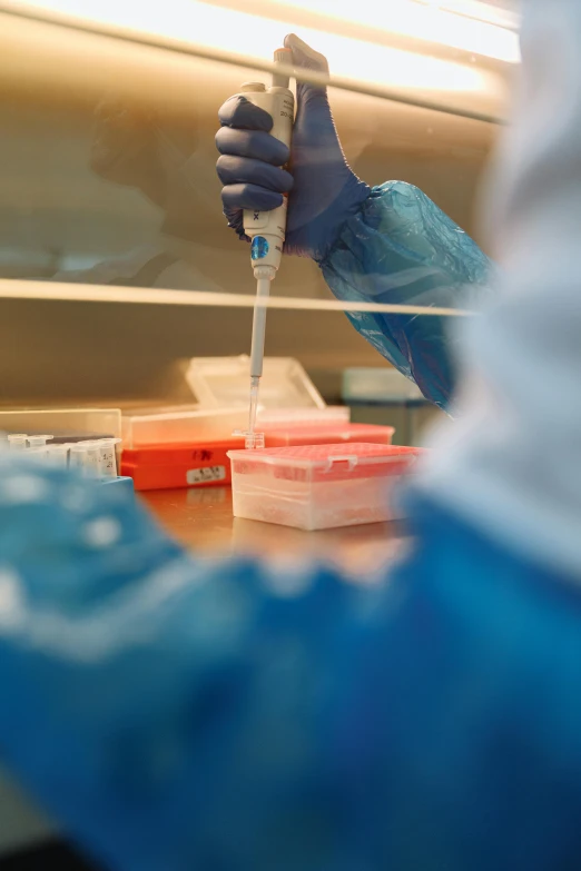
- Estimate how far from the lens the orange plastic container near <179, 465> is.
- About 85.0 cm.
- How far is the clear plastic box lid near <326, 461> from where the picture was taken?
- About 69.9 cm.
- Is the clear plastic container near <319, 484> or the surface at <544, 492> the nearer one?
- The surface at <544, 492>.
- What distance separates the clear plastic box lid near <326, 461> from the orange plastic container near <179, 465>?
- About 18.5 cm.
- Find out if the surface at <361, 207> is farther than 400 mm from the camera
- Yes.
